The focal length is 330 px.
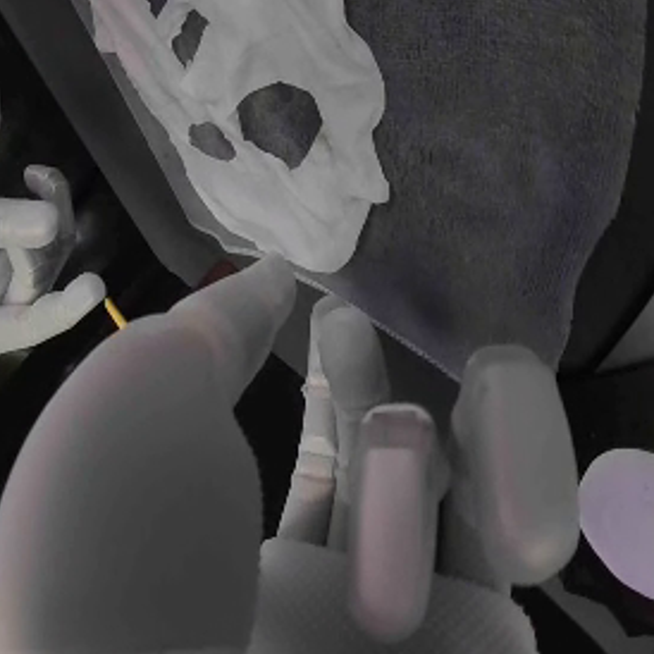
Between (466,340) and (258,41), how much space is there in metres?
0.124

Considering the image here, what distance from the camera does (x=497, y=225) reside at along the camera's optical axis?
9.5 cm

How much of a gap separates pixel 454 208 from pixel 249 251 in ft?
0.542

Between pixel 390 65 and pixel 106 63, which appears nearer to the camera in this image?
pixel 390 65

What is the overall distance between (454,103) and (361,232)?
0.217 ft

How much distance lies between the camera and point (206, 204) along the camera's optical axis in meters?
0.225

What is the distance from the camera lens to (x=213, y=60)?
12.3 centimetres

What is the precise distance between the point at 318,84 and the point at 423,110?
0.128 ft

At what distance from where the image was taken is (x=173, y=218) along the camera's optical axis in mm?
330

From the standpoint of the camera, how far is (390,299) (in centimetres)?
15.8

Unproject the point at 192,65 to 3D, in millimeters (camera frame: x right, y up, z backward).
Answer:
(-59, 105, -133)

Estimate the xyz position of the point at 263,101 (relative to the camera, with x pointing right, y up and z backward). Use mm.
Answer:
(-24, 79, -129)

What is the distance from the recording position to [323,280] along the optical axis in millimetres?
194

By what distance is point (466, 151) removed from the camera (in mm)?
89

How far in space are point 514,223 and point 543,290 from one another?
0.020 metres

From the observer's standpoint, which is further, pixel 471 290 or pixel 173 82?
pixel 173 82

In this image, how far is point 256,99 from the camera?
0.426 ft

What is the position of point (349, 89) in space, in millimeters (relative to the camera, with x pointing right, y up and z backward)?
(10, 63, -101)

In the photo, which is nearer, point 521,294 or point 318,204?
point 521,294

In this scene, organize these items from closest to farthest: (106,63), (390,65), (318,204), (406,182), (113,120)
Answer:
(390,65) < (406,182) < (318,204) < (106,63) < (113,120)

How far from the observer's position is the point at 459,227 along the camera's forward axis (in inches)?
4.17

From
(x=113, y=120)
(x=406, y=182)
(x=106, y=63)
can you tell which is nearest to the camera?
(x=406, y=182)

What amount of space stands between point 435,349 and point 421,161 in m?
0.075
